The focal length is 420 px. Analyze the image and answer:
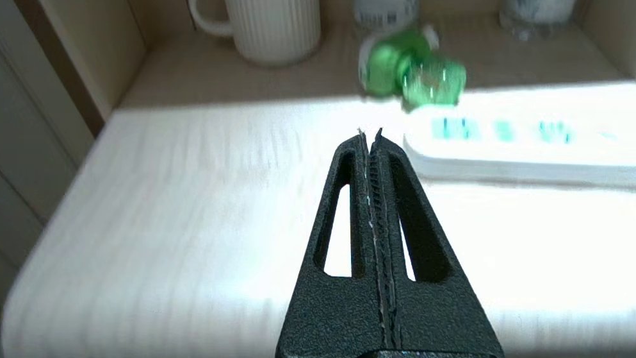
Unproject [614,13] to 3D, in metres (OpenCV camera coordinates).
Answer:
(0.272, -0.151, 0.363)

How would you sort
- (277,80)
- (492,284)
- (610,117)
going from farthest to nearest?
1. (277,80)
2. (610,117)
3. (492,284)

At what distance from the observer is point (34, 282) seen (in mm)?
259

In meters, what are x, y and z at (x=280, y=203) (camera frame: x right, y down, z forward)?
(-0.025, 0.016, 0.287)

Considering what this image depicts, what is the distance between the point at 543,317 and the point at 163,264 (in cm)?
22.5

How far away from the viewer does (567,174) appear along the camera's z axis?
0.262 metres

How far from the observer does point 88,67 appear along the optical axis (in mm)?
318

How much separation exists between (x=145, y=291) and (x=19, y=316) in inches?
2.97

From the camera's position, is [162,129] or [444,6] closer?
[162,129]

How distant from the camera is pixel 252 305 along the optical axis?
9.53 inches

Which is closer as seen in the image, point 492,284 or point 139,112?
point 492,284

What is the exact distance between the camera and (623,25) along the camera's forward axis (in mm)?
353

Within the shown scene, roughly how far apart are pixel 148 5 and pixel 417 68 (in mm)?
278

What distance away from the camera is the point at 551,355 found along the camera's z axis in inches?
9.20

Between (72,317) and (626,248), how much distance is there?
33.0 centimetres

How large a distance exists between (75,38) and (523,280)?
0.343 metres

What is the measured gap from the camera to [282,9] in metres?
0.365

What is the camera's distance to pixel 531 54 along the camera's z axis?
387 millimetres

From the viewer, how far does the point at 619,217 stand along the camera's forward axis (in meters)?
0.255

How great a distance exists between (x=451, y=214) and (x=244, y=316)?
0.469ft

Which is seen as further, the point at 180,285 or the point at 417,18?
the point at 417,18

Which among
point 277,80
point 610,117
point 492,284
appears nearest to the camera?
point 492,284

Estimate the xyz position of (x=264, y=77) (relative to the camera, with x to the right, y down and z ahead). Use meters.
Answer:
(-0.050, -0.095, 0.388)
